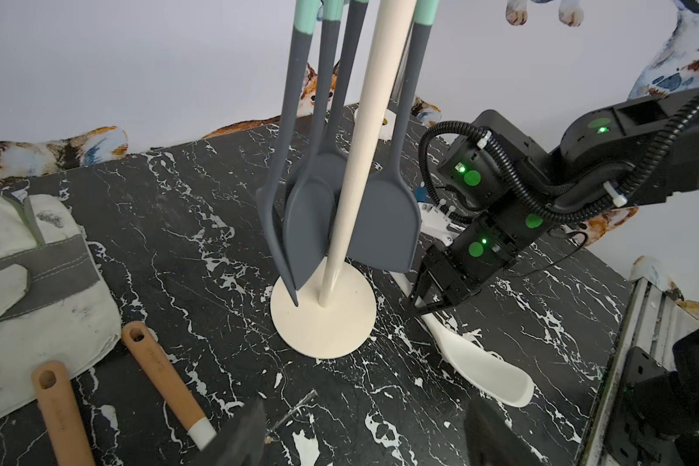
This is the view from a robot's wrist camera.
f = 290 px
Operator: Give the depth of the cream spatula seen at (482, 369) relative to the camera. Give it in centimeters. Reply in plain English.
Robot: Depth: 35.2 centimeters.
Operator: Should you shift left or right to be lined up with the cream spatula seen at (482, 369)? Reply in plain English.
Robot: I'm going with right.
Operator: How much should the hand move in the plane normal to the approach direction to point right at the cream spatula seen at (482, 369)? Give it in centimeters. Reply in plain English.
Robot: The gripper should go 14.0 centimeters to the right and 19.2 centimeters down.
